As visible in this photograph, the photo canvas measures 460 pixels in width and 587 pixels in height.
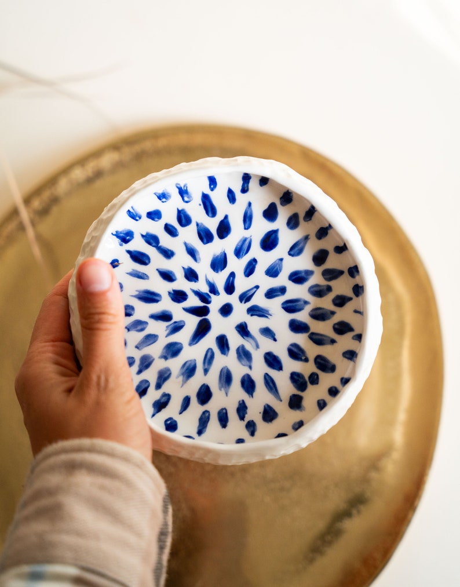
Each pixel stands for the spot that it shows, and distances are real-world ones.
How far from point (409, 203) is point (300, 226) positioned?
0.74 ft

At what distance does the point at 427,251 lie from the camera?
0.48 meters

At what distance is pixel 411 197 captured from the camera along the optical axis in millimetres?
483

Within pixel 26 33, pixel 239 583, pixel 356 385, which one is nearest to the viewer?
pixel 356 385

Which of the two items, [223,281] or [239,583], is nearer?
[223,281]

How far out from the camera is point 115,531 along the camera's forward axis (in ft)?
0.81

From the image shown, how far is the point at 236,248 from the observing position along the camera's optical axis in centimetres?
31

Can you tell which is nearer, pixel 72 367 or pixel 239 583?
pixel 72 367

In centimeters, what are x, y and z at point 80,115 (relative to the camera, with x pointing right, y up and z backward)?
(-14, 17, -47)

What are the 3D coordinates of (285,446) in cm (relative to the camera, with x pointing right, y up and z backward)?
(3, -9, -28)

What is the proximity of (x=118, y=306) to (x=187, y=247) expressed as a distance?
0.06 meters

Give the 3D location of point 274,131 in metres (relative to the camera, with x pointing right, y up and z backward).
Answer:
(0.04, 0.15, -0.47)

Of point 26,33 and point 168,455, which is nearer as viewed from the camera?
point 168,455

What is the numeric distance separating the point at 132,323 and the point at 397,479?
267 mm

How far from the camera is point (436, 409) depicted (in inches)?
16.6

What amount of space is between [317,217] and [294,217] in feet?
0.05

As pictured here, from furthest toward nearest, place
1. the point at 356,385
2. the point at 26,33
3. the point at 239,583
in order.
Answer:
1. the point at 26,33
2. the point at 239,583
3. the point at 356,385

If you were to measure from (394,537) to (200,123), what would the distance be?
0.39 metres

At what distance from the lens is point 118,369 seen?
0.27m

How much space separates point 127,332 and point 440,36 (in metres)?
0.44

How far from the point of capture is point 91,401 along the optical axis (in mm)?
273

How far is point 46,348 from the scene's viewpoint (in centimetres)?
33

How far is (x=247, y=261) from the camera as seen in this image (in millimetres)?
312
